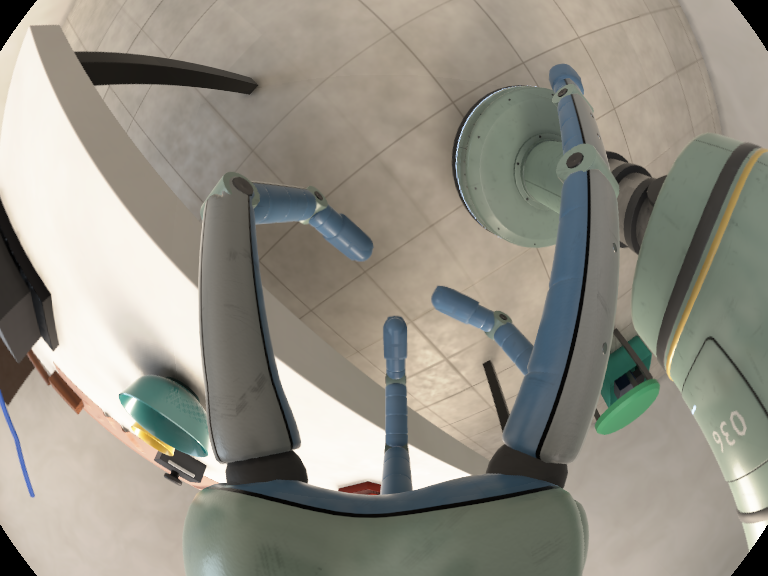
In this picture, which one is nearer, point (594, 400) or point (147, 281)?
point (594, 400)

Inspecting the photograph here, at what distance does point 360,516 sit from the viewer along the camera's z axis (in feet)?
0.09

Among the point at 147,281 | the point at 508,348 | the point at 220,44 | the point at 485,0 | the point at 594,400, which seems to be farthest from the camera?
the point at 220,44

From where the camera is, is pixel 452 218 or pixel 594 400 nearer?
pixel 594 400

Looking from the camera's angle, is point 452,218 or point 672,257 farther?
point 452,218

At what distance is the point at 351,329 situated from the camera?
116.5cm

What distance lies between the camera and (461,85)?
2.131 ft

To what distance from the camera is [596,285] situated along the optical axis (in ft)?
0.12

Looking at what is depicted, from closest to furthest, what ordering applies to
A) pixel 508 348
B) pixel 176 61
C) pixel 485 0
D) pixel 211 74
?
1. pixel 508 348
2. pixel 176 61
3. pixel 211 74
4. pixel 485 0

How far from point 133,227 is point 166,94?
40.79 inches

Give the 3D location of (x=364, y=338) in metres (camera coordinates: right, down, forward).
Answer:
(-0.087, 0.224, 1.191)

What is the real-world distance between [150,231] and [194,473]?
0.58 m

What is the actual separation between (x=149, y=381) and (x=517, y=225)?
769 mm

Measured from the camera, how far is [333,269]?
1008 mm

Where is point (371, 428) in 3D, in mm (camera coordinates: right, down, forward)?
(-14, 153, 269)

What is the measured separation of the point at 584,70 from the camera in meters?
0.55

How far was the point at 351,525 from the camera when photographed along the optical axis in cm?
2.5

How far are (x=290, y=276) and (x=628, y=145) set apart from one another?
149.2 cm

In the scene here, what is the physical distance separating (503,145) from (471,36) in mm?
454

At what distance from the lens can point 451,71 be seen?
24.66 inches

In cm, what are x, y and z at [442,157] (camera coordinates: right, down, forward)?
(18.6, -41.4, 78.2)

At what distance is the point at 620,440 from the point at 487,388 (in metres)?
1.72

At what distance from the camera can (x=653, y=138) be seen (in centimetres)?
61.6
